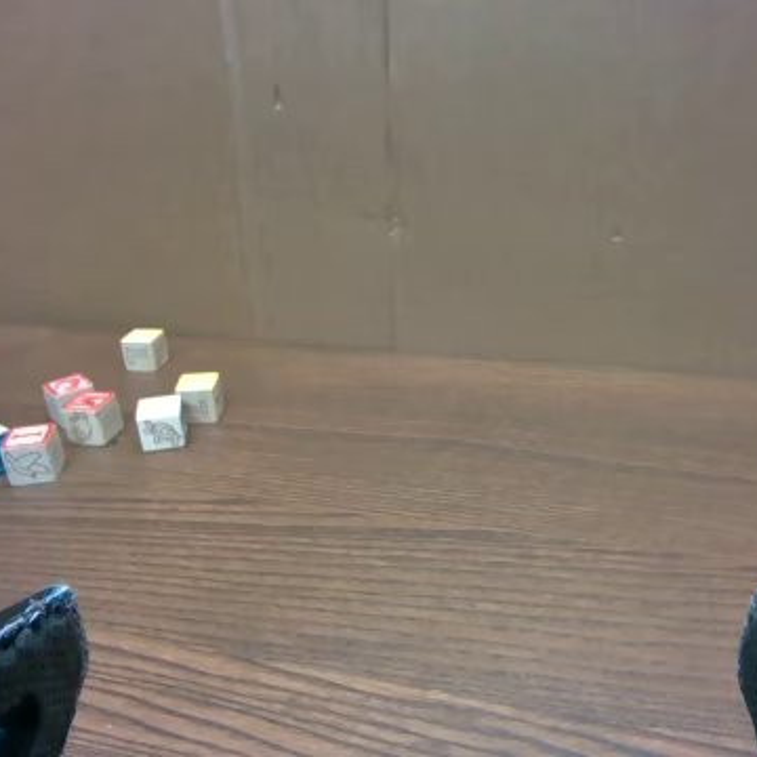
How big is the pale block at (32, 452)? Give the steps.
Actual size ≈ 3.7 cm
Edges: (29, 428), (37, 482)
Size in pixels = sqrt((37 - 29)^2 + (482 - 428)^2) = 55 px
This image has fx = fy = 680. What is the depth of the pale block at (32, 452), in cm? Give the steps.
Depth = focal length * actual size / size in pixels = 680 * 3.7 / 55 = 45.7 cm
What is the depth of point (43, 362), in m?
0.655
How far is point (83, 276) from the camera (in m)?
0.721
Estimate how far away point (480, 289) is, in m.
0.609
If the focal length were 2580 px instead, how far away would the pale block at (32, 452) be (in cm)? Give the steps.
Depth = focal length * actual size / size in pixels = 2580 * 3.7 / 55 = 173.6 cm
